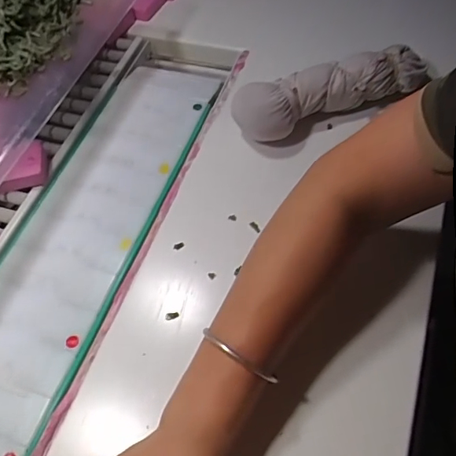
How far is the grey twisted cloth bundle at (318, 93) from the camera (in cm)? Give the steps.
Edge pixels: (233, 119), (427, 65)
Real size ~ 21.7 cm
Size in pixels = sqrt((427 - 233)**2 + (119 - 65)**2) = 201 px
Focal length ~ 480 px
Distance from the camera = focal length * real size / size in pixels = 480 * 21.7 / 201 = 51.8 cm
